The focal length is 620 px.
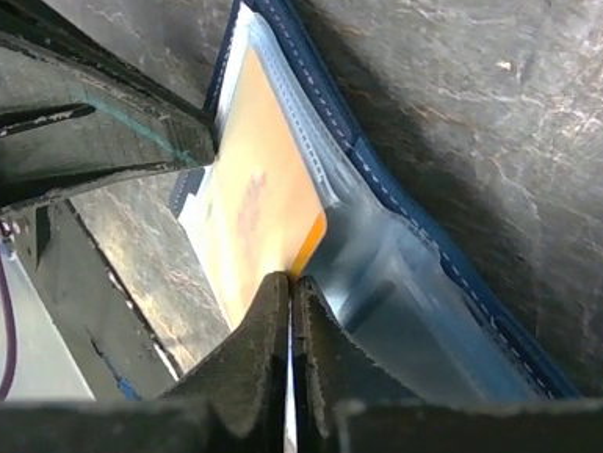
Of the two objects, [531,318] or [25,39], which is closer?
[531,318]

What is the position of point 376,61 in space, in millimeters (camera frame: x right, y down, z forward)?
(16, -36, 133)

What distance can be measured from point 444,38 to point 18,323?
46.3cm

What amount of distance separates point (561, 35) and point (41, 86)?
0.128m

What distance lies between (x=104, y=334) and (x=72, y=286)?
0.038 metres

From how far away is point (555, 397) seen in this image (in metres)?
0.111

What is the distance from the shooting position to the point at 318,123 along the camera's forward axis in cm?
13.4

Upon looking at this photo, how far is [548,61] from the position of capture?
4.08 inches

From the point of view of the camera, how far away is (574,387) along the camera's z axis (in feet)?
0.368

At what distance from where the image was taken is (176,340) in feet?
0.869

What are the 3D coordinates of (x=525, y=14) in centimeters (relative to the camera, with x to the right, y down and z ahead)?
(3.8, -3.6, 10.4)

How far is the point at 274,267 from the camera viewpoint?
0.520 ft

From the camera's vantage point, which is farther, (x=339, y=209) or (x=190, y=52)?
(x=190, y=52)

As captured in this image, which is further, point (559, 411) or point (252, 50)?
point (252, 50)

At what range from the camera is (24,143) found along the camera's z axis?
17.3 centimetres

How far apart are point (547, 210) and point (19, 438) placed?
100 mm

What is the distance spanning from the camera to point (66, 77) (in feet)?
0.527
